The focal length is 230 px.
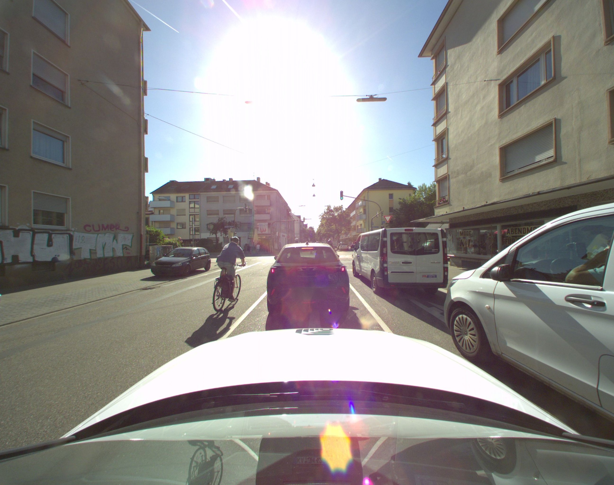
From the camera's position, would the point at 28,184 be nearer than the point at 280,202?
Yes

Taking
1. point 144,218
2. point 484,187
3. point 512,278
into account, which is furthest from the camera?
point 144,218

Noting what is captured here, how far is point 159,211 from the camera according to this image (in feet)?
157

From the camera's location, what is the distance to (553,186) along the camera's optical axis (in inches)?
309

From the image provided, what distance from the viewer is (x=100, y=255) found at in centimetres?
1175

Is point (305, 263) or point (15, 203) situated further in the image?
point (15, 203)

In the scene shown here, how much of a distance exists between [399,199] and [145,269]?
145 ft

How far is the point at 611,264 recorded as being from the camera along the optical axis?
164cm

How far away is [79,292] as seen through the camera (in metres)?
7.67

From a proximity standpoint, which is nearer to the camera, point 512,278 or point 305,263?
point 512,278

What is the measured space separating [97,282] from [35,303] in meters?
3.54

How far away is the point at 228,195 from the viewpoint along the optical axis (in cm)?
4753

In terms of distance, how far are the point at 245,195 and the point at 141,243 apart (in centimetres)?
3465

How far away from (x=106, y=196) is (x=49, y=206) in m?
2.67

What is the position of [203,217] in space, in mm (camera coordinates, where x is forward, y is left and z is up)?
(47497, 22238, 4803)

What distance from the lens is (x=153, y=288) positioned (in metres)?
8.45

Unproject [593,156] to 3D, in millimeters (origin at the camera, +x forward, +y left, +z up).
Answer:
(6720, -8260, 2438)

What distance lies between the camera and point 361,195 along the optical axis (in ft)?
171

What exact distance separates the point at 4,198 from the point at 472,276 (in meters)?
14.3

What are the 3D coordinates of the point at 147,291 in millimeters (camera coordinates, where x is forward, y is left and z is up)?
(7923, 5638, -1723)

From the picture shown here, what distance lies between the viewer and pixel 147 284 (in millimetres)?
9251

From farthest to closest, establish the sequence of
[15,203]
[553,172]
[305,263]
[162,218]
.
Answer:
[162,218], [15,203], [553,172], [305,263]

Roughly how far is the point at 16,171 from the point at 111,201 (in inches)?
155
